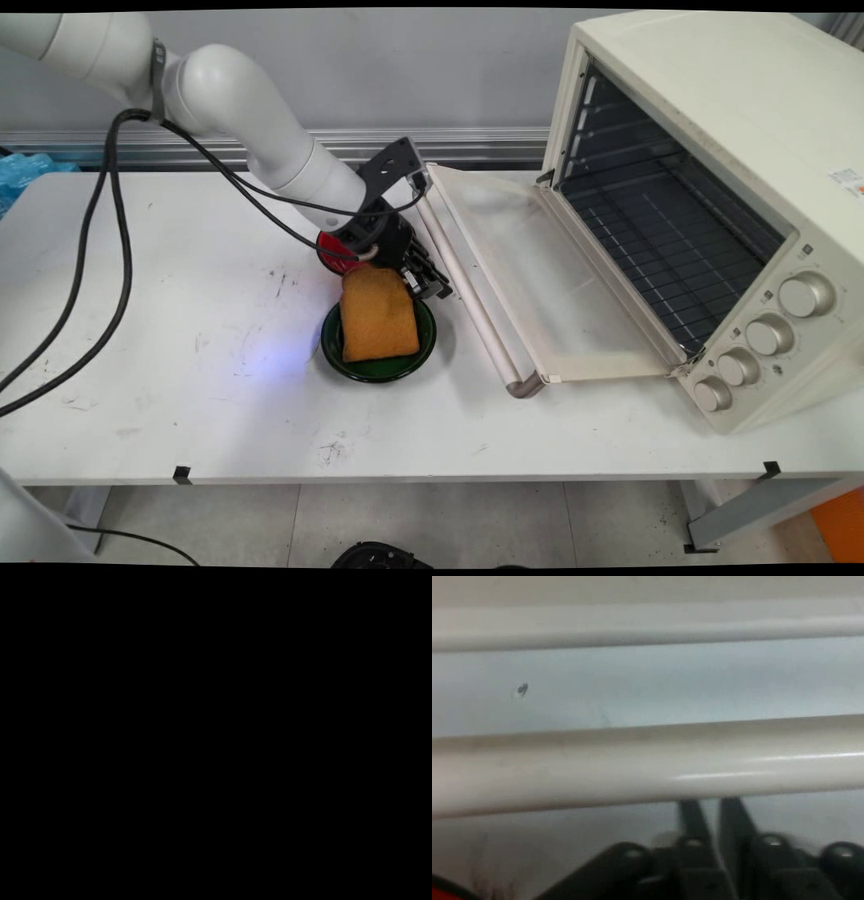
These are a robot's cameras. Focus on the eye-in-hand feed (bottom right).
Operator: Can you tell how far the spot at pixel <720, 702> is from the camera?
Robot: 307 mm
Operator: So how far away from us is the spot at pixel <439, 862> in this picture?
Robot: 273 mm
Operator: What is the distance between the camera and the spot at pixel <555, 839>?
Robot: 282 mm
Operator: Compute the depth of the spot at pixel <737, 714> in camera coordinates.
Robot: 307 mm
